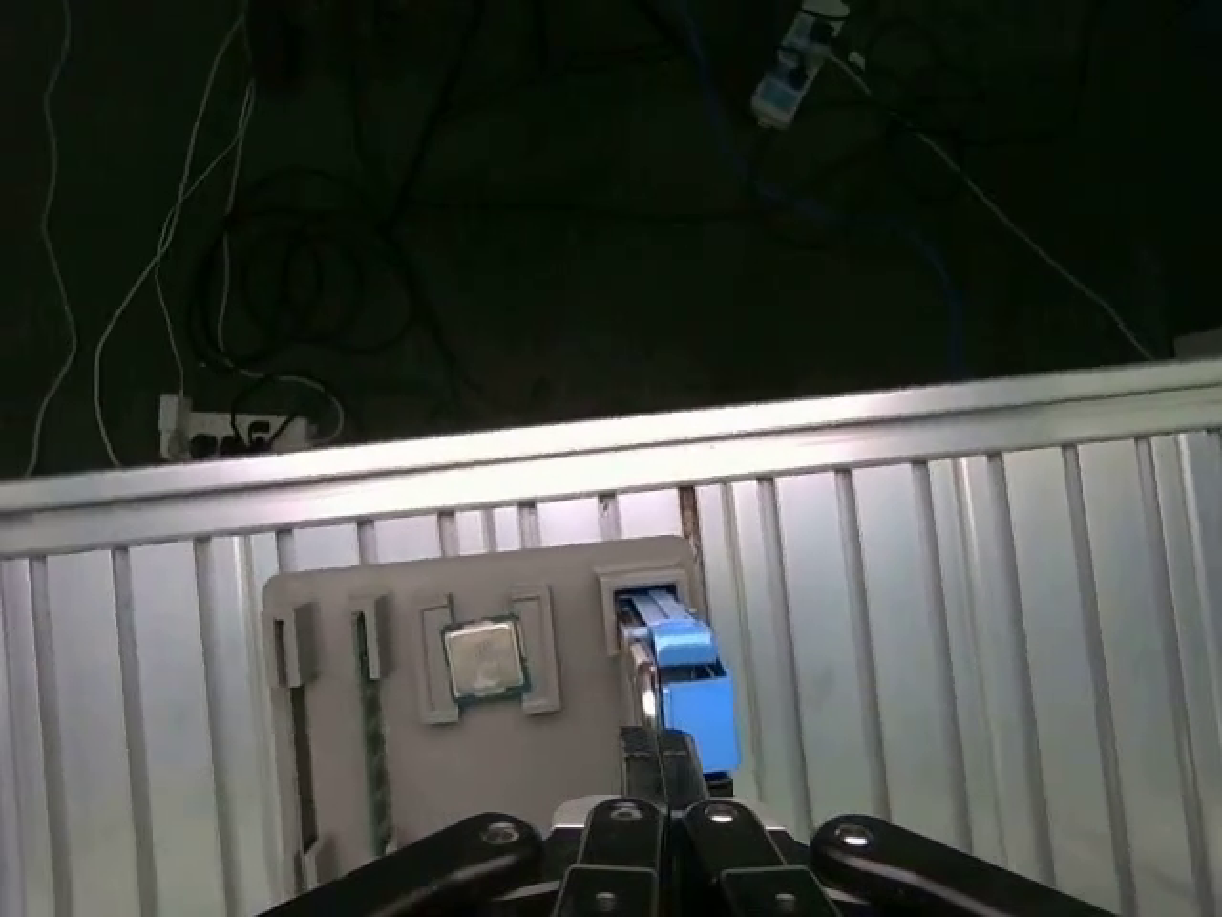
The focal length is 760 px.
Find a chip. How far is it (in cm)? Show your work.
Location: (482, 660)
Opposite edges: (479, 622), (488, 696)
Apparent span = √((488 − 479)² + (696 − 622)²) = 75 px
Physical span ≈ 3.5 cm
Depth = focal length × physical span / apparent span = 760 × 3.5 / 75 = 35.5 cm
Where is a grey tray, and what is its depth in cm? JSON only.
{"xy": [390, 755], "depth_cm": 35.7}
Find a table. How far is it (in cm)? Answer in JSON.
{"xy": [953, 574], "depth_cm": 38.2}
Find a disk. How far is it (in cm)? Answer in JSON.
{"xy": [684, 684], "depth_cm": 21.5}
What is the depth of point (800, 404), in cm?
38.2
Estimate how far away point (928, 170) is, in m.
1.25
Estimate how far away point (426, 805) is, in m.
0.36
